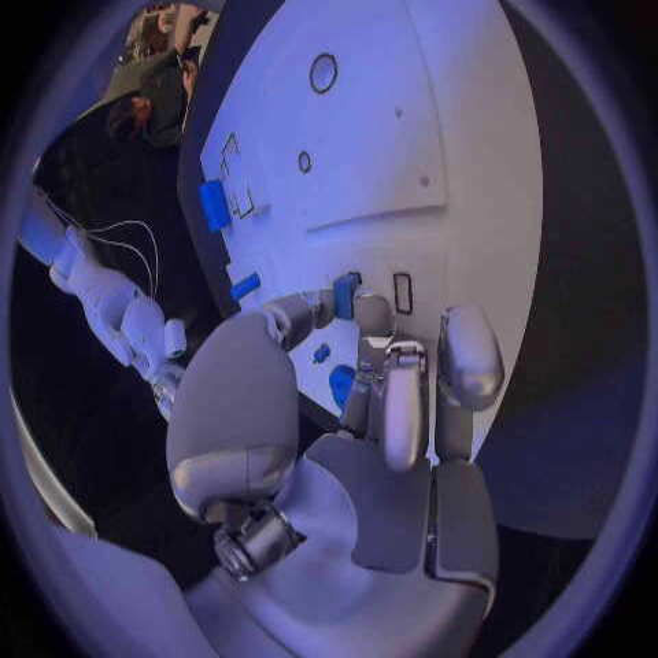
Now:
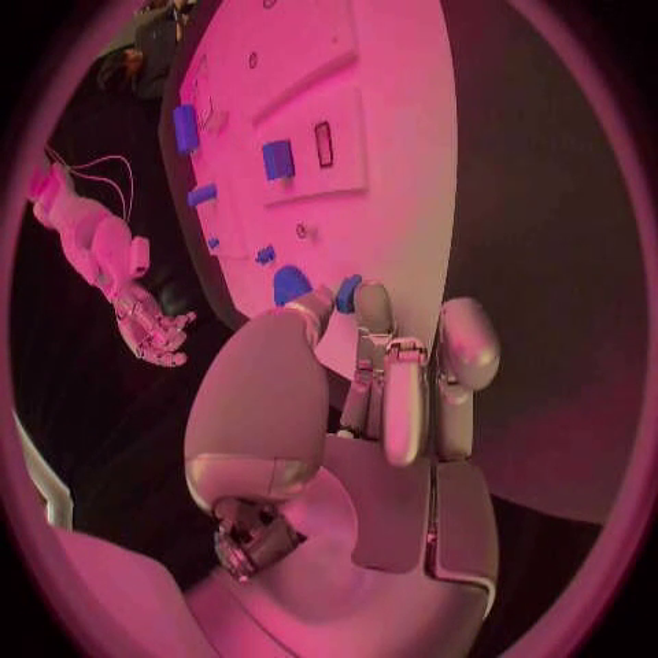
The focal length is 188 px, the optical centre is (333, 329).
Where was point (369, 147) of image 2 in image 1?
[448, 302]
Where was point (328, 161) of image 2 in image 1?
[406, 309]
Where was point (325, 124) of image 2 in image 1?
[407, 275]
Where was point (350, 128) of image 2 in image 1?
[433, 285]
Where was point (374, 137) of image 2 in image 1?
[455, 295]
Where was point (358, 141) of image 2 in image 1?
[440, 300]
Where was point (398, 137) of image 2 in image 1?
[478, 300]
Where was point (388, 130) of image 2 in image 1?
[470, 292]
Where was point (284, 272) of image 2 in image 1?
[345, 376]
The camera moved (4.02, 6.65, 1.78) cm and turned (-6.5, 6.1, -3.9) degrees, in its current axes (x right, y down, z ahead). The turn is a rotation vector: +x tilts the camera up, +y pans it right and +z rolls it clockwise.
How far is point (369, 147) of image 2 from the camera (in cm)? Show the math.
In image 1: (448, 302)
Lens distortion: too large to triangulate
Estimated depth ~ 9.1 cm
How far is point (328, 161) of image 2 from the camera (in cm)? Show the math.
In image 1: (406, 309)
Lens distortion: too large to triangulate
Estimated depth ~ 10.4 cm
